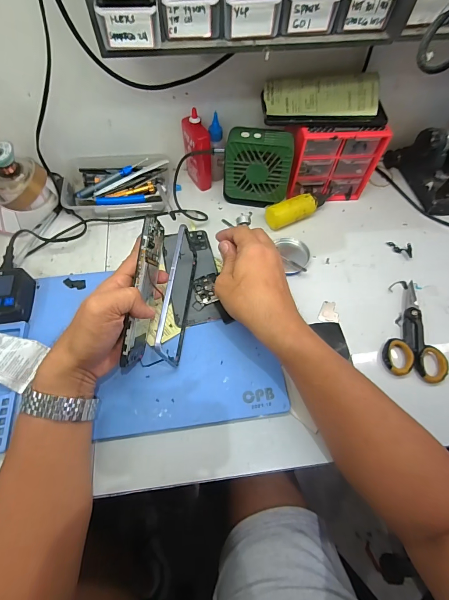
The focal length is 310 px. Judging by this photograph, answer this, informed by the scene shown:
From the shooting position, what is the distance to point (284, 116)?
43.1cm

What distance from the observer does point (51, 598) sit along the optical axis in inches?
10.81

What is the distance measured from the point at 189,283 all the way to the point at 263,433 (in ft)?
0.695

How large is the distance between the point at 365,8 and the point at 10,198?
49.4cm

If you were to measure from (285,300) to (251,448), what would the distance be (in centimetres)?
17.4

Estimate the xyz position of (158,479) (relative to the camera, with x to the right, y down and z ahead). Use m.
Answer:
(-0.071, 0.193, 0.338)

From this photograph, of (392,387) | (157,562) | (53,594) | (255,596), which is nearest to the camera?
(53,594)

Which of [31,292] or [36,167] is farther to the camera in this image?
[36,167]

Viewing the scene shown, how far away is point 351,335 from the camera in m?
0.419

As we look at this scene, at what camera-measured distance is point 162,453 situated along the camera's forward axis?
348mm

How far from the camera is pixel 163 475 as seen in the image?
1.116 feet

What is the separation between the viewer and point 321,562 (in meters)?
0.457

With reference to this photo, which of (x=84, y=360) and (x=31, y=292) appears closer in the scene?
(x=84, y=360)

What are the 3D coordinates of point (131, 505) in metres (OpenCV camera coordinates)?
(-0.253, 0.561, 0.858)

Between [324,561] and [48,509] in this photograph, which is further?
[324,561]

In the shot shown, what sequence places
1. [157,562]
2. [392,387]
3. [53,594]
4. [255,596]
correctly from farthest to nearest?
[157,562] → [255,596] → [392,387] → [53,594]

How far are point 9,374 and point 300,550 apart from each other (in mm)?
464

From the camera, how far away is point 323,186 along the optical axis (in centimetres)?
52.0

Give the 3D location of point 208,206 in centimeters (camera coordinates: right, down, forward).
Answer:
(-2.7, -15.6, 52.3)

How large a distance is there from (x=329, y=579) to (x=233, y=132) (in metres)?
0.643

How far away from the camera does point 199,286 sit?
0.431 m

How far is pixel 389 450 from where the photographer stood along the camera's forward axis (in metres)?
0.288

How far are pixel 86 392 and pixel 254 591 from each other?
1.247 ft
